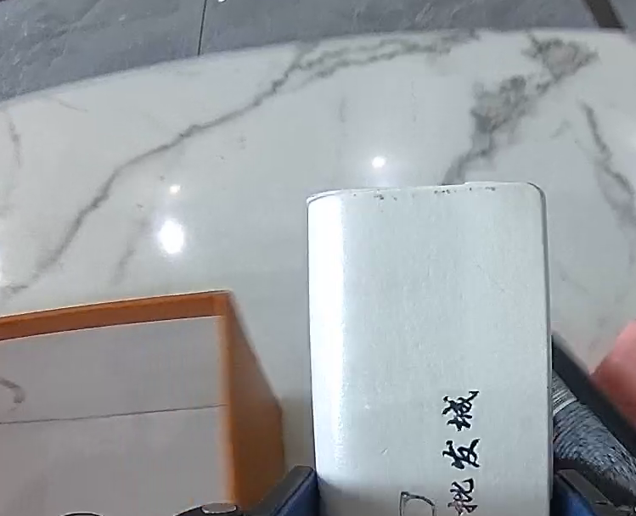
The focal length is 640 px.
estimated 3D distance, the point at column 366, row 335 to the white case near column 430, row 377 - 0.015 m
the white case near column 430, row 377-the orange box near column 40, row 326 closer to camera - the white case
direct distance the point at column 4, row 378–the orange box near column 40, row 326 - 0.056 m
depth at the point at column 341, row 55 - 0.456 m
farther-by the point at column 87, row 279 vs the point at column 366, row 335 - 0.248 m
